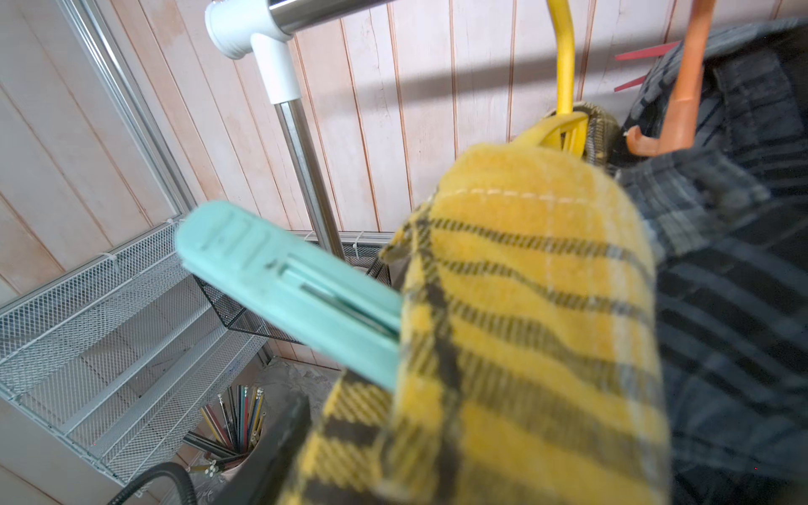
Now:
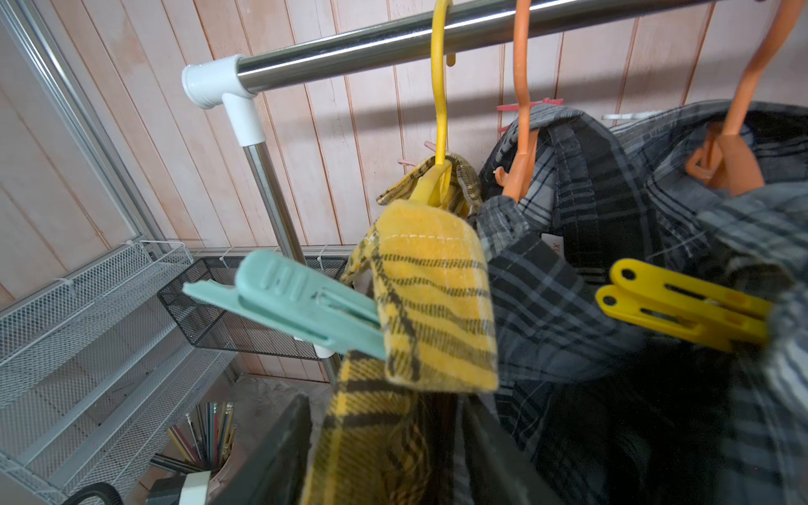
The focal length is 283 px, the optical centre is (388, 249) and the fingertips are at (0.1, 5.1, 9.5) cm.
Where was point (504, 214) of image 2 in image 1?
[691, 178]
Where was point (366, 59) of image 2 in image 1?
out of view
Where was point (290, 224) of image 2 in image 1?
[327, 203]
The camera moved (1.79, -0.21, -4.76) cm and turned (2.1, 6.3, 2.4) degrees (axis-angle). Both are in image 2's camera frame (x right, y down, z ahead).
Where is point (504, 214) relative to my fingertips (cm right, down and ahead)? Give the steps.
Same point in image 1: (691, 178)
Lens distortion: small
Corrected for the turn = (691, 178) rotated by (-2.1, -6.3, -2.4) degrees = (626, 185)
Parallax in x = 626 - 504 = 122 px
Pixels from centre = 626 - 388 = 238 px
Depth = (focal length * move right - pixels from centre * move ahead) / parallax = (283 * 1.79 - 238 * (-4.76)) / 122 = (506.57 - (-1132.88)) / 122 = 1639.45 / 122 = 13.4 cm
Right of the camera = (x - centre x) * depth / focal length = (504 - 388) * 13.4 / 283 = 5.5 cm
Down from the camera = (y - centre y) * depth / focal length = (214 - 249) * 13.4 / 283 = -1.7 cm
Offset = (right, down, depth) - fingertips = (5.5, -1.7, 13.4) - (0.1, 5.1, 9.5) = (5.4, -6.8, 3.9) cm
Between the fingers? no
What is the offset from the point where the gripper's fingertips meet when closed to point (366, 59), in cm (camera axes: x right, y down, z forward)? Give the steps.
Same point in image 1: out of view, so can't triangulate
Depth by eye ≈ 17.9 cm
Right of the camera ≈ -1.3 cm
Down from the camera ≈ -11.2 cm
Offset = (right, down, depth) - fingertips = (-1.3, -11.2, 17.9) - (0.1, 5.1, 9.5) = (-1.4, -16.3, 8.4) cm
Between the fingers? no
